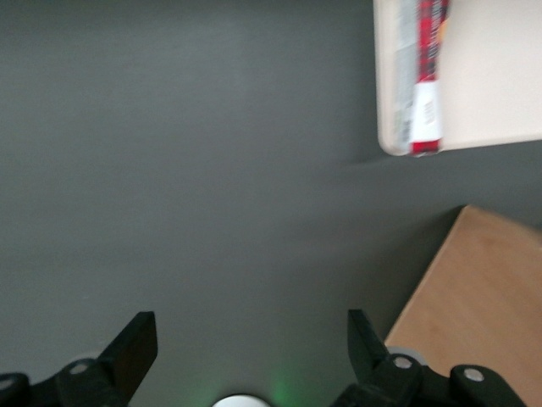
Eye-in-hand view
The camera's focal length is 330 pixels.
So how far away from us is the tray at <500, 77> in this picture?
=> 19.2 in
What's the z-distance of the point at <45, 250> from the camera?
=> 25.2 in
Compared with the point at <446, 391>, is the point at <316, 146> closer to the camera? (Y/N)
=> N
